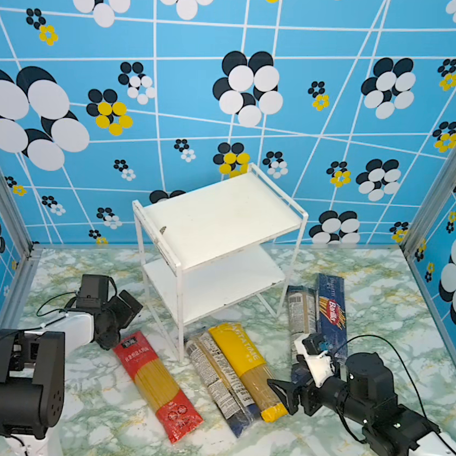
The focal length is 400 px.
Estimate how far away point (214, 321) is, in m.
1.055
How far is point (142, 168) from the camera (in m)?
1.068
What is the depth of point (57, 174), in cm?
107.7
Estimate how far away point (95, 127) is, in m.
0.975
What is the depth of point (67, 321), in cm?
66.5
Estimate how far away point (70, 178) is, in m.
1.092
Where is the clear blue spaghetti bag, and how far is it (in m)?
(208, 362), 0.942 m
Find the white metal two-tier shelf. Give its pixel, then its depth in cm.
(207, 248), 76.6 cm
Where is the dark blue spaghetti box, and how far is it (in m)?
(326, 286), 1.083 m
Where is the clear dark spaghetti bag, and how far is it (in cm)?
(302, 301), 105.5 cm
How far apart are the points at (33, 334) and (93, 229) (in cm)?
70.5
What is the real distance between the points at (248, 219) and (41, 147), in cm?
57.3
